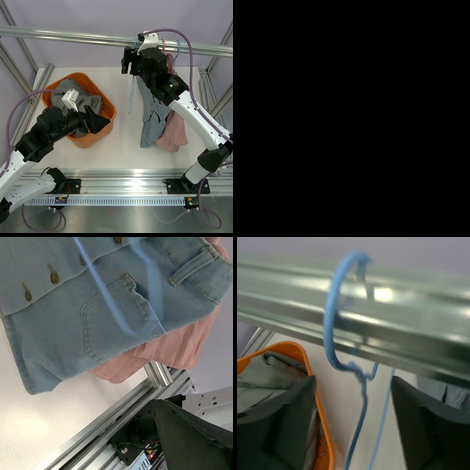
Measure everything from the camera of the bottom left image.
camera range to the denim skirt located at x=44, y=334	0.466 m
sideways alignment to the denim skirt located at x=44, y=334	Left 0.059 m
